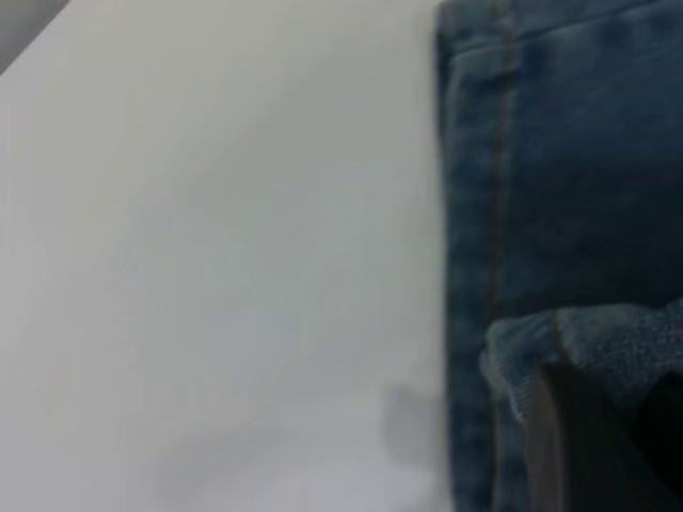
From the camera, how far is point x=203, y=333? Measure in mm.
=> 220 mm
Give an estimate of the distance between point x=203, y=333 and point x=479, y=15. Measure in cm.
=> 13 cm
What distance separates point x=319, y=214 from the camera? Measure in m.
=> 0.20 m
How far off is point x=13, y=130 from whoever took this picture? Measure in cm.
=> 27 cm
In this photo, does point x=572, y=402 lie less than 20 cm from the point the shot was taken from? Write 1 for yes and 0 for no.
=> 1
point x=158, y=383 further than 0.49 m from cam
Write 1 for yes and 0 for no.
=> 0
